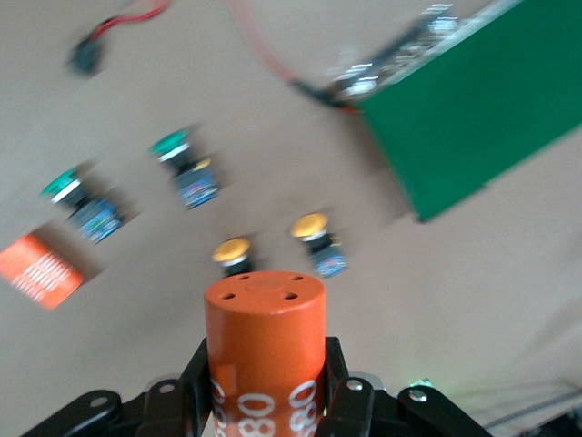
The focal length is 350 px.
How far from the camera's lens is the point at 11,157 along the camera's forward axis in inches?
14.78

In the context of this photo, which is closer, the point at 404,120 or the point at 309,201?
the point at 404,120

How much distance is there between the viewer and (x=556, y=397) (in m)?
0.64

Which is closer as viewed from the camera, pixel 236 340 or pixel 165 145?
pixel 236 340

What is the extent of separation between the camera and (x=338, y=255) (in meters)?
0.43

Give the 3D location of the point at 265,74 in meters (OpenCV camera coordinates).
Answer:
(-0.029, -0.156, 0.370)

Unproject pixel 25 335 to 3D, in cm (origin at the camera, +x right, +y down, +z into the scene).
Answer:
(-35.6, 15.0, 46.3)

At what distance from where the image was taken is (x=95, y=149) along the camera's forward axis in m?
0.38

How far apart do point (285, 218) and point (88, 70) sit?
0.849ft

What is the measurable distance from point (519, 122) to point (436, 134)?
0.09 metres

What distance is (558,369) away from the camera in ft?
1.99

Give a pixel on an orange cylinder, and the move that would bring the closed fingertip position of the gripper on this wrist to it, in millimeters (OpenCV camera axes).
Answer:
[264,341], offset (1, -24, -52)

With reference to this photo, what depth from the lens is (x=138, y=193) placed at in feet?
1.33

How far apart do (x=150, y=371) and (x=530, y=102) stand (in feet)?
1.89

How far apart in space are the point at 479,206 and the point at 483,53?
20.8 cm

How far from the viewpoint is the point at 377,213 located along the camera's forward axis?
0.45 meters

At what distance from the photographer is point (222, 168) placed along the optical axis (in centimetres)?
40.6

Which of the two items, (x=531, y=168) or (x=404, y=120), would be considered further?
(x=531, y=168)
